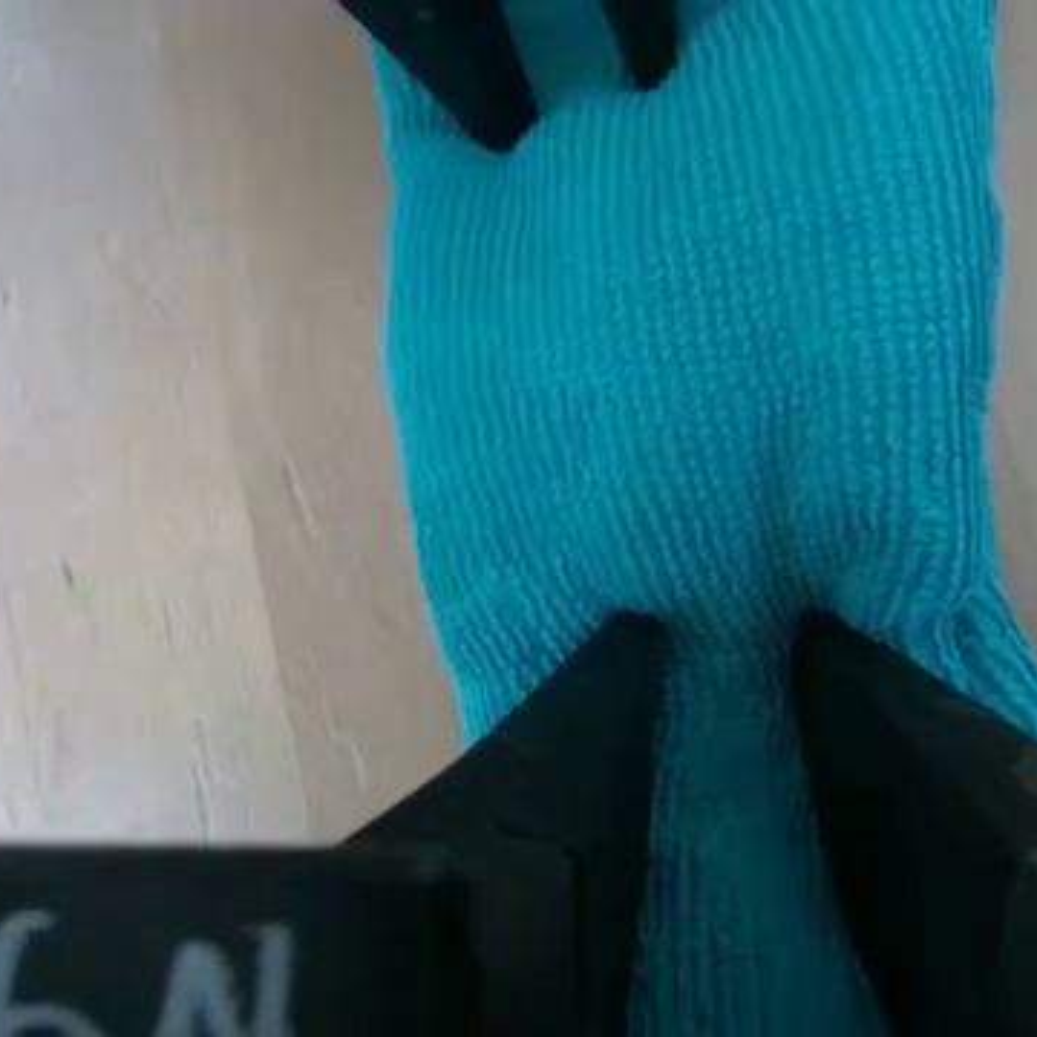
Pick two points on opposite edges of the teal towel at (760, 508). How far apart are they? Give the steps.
True span ≈ 6.7 cm
Edges: (419, 548), (985, 482)
Apparent span = √((985 - 419)² + (548 - 482)²) = 570 px
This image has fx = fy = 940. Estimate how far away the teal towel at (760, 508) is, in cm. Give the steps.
Distance = focal length · true span / apparent span = 940 · 6.7 / 570 = 11.0 cm
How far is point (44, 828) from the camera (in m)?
0.14
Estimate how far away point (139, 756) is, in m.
0.13
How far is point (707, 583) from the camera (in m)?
0.11
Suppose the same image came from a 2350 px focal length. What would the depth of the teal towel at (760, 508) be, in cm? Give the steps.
Distance = focal length · true span / apparent span = 2350 · 6.7 / 570 = 27.6 cm
